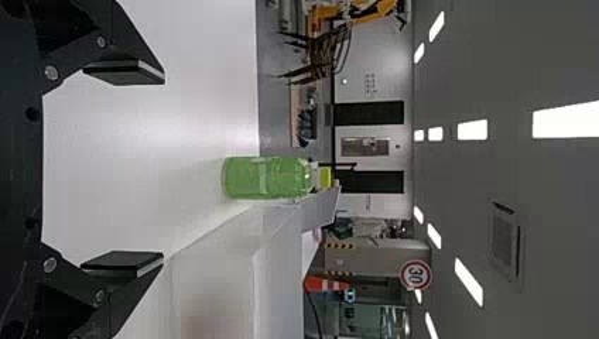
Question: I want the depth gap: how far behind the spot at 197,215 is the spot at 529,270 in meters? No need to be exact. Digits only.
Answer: 2.8

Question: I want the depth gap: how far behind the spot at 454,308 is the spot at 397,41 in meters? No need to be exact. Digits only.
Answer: 3.0

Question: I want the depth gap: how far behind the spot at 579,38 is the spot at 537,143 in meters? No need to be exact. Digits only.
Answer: 0.6

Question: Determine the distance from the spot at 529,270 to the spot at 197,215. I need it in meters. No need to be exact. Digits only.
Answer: 3.9

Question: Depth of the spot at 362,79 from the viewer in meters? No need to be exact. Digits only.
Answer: 9.1

